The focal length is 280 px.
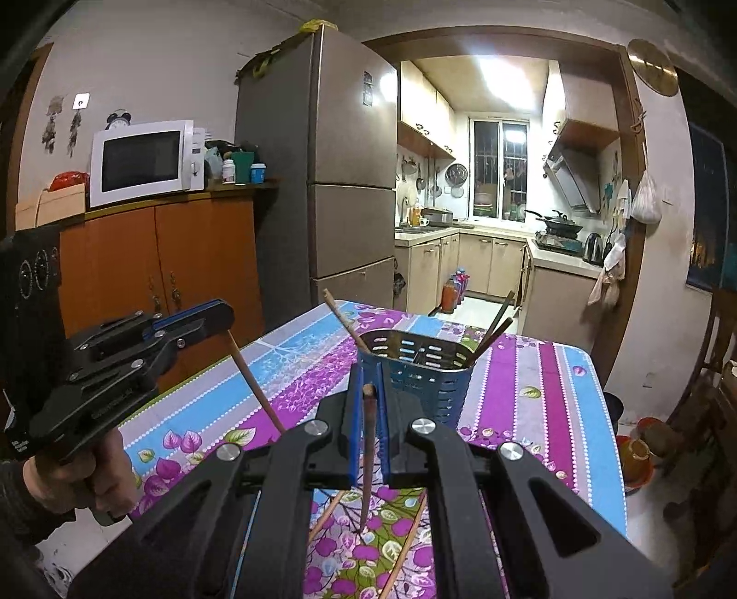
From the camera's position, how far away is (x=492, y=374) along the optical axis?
50.9 centimetres

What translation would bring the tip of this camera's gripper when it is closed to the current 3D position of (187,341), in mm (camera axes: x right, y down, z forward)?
(-101, -16, 1)

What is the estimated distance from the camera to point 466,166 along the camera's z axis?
3.092 m

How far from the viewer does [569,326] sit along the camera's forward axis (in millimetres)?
1406

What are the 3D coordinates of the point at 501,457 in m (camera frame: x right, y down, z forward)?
(0.035, 0.041, 0.061)

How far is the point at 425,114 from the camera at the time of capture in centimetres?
206.6

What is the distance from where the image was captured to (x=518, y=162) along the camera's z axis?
2.850 meters

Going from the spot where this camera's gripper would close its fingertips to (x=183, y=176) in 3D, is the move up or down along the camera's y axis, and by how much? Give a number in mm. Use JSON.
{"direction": "up", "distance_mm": 427}

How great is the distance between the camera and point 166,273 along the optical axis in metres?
0.730

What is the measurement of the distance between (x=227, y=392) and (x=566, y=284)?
5.503 ft

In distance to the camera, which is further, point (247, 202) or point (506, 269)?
point (506, 269)

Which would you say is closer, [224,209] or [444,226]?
[224,209]

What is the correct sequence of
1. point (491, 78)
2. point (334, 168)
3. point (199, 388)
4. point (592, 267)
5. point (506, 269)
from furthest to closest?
point (506, 269), point (491, 78), point (592, 267), point (334, 168), point (199, 388)

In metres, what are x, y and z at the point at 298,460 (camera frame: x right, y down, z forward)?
(-0.018, 0.040, 0.063)

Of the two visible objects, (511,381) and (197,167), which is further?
(197,167)

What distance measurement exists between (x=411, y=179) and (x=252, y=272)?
239.1 centimetres

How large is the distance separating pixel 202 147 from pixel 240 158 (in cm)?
15.7

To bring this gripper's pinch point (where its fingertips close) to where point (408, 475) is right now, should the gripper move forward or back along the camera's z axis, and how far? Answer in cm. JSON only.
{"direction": "back", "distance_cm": 6.3}

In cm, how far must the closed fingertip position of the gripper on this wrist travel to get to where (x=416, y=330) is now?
57.6

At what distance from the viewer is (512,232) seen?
9.213 feet

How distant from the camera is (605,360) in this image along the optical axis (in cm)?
114.5

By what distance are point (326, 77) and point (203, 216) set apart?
666 millimetres

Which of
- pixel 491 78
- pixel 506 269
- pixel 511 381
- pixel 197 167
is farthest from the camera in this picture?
pixel 506 269

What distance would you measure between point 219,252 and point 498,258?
2.754m

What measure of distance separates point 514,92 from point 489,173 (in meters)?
1.216

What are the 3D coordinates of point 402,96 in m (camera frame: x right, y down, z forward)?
(0.243, -1.531, 1.662)

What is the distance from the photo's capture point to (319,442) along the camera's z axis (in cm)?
7.3
